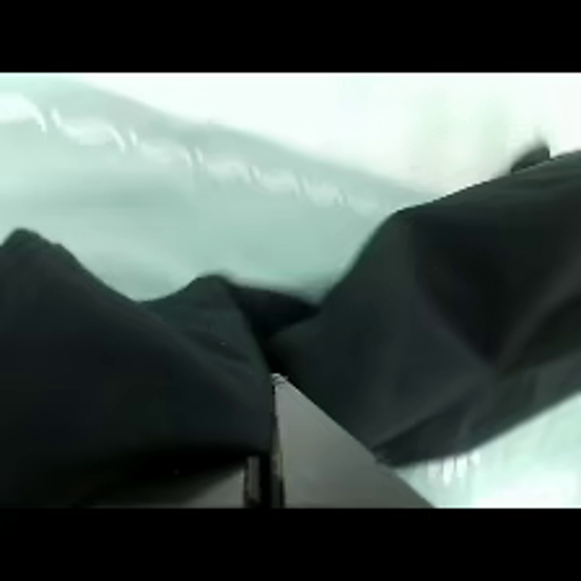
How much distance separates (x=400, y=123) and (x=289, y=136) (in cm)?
9.4

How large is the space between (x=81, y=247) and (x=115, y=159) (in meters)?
0.042

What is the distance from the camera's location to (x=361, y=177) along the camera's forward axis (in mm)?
367

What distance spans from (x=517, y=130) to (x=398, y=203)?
15.3 cm

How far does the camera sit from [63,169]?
0.253 m

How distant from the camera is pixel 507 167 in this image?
18.44 inches

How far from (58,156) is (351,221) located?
17.3 centimetres

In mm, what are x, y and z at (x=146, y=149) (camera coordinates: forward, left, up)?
(277, 55, 67)

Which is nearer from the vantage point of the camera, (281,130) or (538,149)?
(281,130)

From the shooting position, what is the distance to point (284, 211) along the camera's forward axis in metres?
0.329

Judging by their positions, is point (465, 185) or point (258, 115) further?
point (465, 185)

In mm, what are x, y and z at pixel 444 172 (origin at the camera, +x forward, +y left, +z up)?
(418, -117, 86)

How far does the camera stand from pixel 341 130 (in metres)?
0.354

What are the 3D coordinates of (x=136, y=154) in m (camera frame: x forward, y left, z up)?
(0.273, 0.059, 0.064)

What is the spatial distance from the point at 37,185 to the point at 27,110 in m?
0.029

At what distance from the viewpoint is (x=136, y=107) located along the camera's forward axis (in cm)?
27.3

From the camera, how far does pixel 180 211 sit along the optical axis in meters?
0.288

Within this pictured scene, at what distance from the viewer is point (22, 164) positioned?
0.242 m

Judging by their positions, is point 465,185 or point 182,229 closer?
point 182,229

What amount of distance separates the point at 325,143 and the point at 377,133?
1.77 inches

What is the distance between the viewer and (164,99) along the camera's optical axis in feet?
0.925
